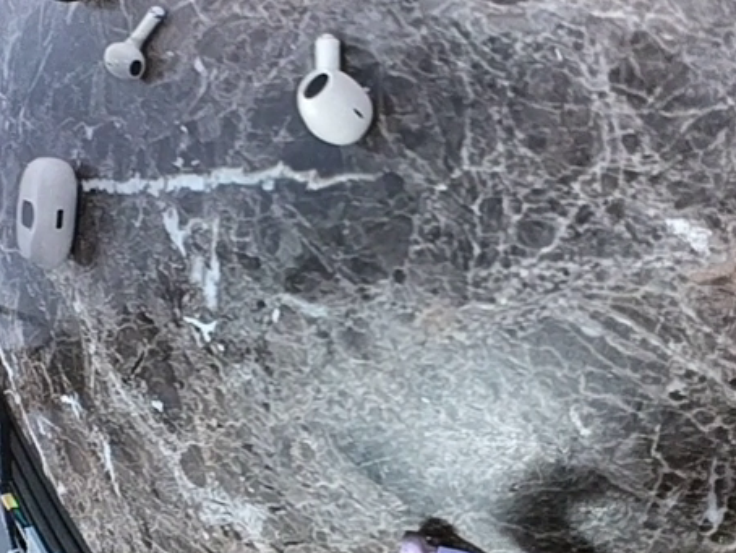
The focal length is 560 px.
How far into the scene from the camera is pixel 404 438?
123 millimetres

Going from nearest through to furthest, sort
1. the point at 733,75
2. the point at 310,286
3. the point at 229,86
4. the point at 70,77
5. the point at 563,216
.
the point at 733,75
the point at 563,216
the point at 310,286
the point at 229,86
the point at 70,77

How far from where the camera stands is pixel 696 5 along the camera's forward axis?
8.0 centimetres

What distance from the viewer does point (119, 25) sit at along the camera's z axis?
8.52 inches

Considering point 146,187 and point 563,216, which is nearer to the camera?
point 563,216

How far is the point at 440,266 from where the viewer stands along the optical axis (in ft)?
0.381

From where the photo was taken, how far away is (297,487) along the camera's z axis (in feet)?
0.479

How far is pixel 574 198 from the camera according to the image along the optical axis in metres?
0.097

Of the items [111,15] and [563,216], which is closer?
[563,216]

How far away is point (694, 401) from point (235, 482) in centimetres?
13.5

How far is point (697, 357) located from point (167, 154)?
0.565ft

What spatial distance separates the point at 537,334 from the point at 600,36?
5.9 centimetres

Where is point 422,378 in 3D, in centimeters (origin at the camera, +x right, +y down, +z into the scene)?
(1.2, 2.2, 12.0)

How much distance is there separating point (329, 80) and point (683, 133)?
0.073 meters

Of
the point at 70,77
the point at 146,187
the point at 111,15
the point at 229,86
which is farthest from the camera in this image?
the point at 70,77

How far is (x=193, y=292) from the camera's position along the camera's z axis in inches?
6.89

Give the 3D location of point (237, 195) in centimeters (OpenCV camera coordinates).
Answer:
(-3.8, -2.4, 16.0)

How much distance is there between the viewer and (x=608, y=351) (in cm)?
9.4

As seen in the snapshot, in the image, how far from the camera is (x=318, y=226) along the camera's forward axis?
138mm

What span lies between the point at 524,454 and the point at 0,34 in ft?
1.683

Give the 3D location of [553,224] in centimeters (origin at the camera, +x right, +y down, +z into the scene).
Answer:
(3.5, -1.0, 10.0)

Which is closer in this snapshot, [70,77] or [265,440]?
[265,440]

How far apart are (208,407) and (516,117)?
12.9cm
